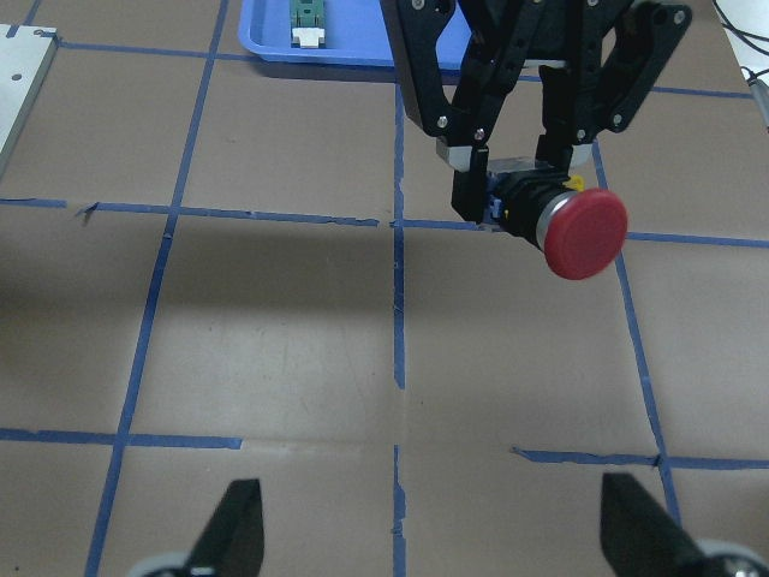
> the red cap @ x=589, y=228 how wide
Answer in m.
0.05 m
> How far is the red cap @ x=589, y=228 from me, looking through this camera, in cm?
28 cm
